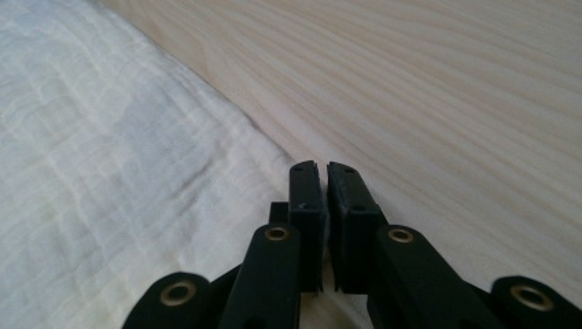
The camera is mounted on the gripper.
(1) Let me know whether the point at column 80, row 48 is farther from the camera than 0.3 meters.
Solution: nope
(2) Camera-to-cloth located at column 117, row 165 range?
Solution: That's 0.130 meters.
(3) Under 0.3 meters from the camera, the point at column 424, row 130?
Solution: yep
